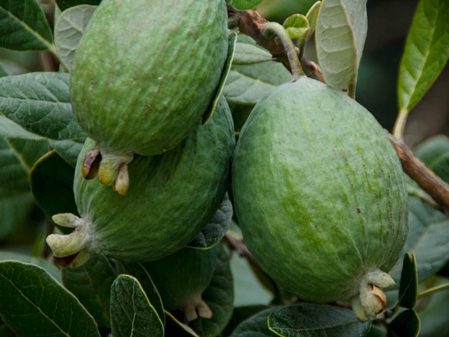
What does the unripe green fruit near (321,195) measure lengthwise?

I'd say 0.061 metres.

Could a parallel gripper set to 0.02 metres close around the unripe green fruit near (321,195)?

No

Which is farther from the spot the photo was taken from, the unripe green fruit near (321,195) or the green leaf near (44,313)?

The green leaf lies farther out.

